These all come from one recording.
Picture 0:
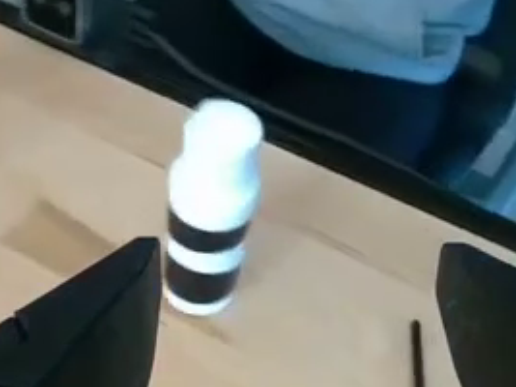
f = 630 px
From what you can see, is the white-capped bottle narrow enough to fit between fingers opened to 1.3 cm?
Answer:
no
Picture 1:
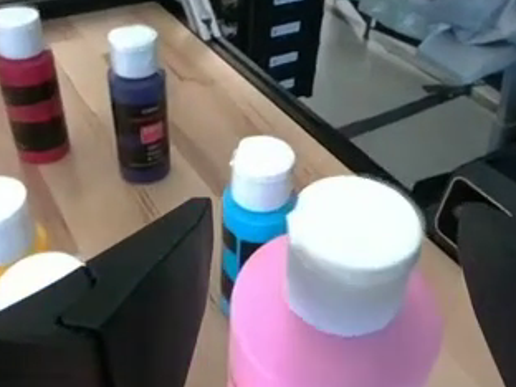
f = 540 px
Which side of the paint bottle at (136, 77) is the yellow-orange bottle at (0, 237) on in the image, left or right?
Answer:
left
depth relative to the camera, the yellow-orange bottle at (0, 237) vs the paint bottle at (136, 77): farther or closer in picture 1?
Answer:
closer
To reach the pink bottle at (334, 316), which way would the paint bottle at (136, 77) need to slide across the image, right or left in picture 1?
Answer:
right
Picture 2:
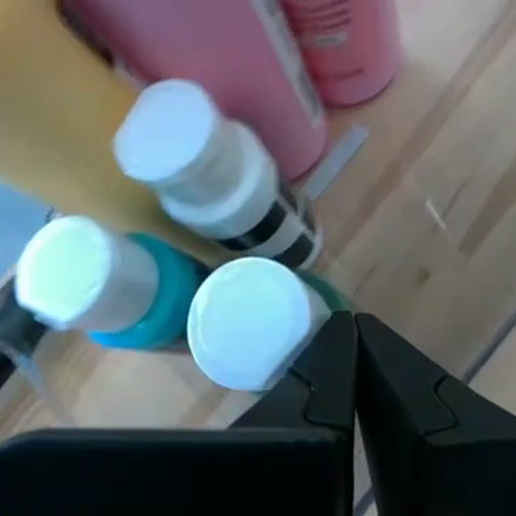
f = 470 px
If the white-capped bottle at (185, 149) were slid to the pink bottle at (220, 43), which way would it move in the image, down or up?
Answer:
up
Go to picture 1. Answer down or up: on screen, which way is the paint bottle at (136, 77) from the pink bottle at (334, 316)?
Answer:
up
